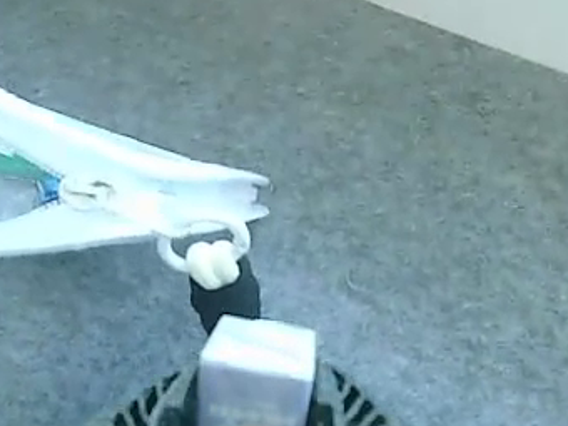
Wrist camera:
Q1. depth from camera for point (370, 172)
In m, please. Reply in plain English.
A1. In camera coordinates, point (370, 172) has a depth of 0.401 m.

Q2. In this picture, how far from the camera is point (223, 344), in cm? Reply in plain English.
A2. Along the camera's viewing axis, point (223, 344) is 12.3 cm out.

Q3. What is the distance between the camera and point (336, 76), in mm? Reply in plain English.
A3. The camera is separated from point (336, 76) by 470 mm.

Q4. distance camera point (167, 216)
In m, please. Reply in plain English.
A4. Along the camera's viewing axis, point (167, 216) is 0.206 m out.

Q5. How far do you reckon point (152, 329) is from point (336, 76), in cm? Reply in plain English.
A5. The Euclidean distance from point (152, 329) to point (336, 76) measures 22.0 cm.

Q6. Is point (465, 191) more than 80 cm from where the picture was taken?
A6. No

